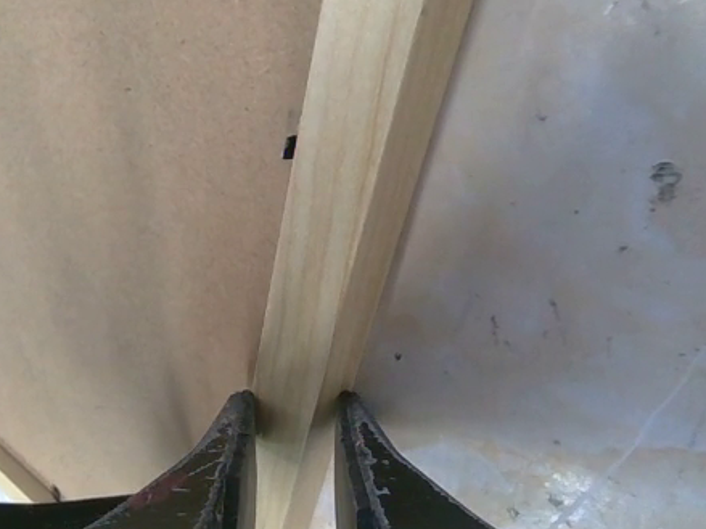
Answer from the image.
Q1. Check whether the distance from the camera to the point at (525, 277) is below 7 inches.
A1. Yes.

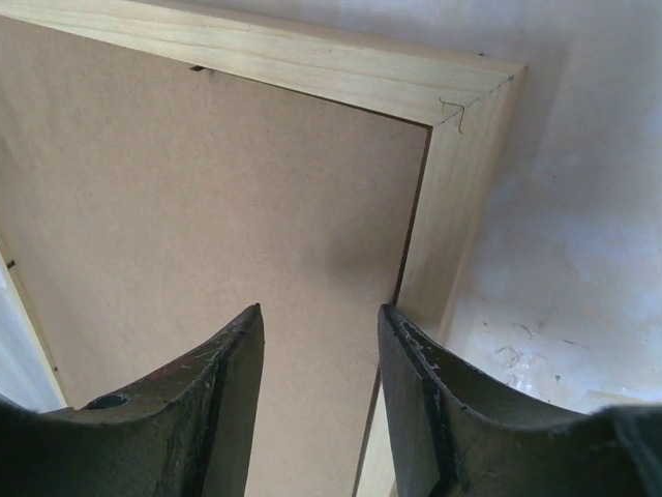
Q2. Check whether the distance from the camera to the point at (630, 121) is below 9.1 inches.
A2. Yes.

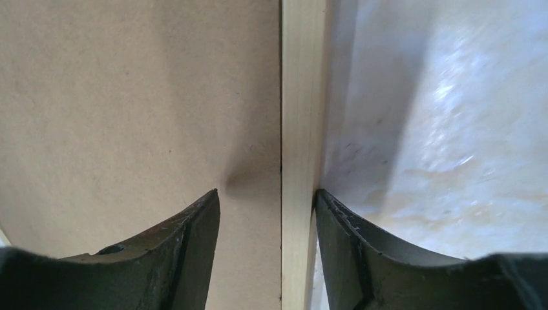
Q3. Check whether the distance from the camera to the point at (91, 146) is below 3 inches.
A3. No.

